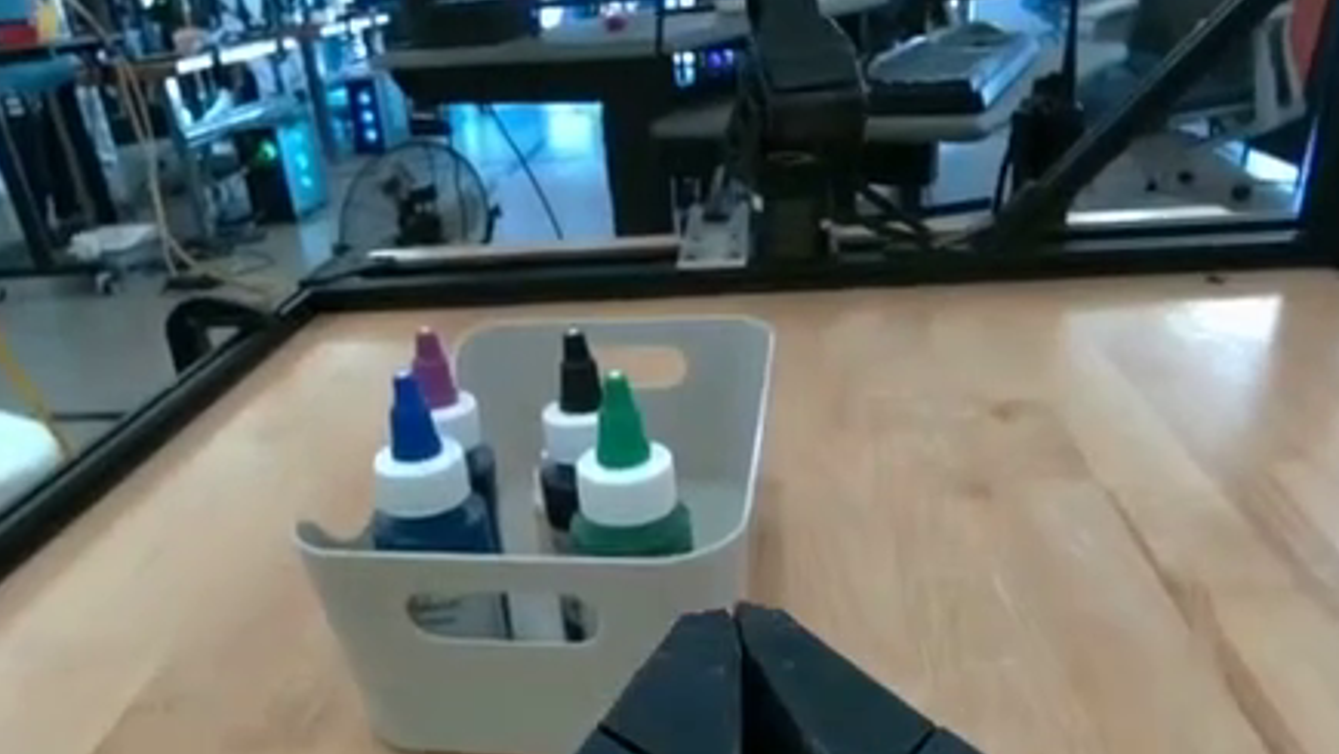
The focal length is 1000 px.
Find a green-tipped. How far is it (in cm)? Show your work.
Position in the image: (617, 429)
Endpoints: (623, 373), (623, 466)
Size in the image = 466 - 373 = 93 px
Real size ≈ 2.5 cm
Distance from the camera = focal length * real size / size in the image = 1000 * 2.5 / 93 = 26.9 cm
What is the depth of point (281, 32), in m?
4.018
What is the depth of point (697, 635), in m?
0.098
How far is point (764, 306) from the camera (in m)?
0.694
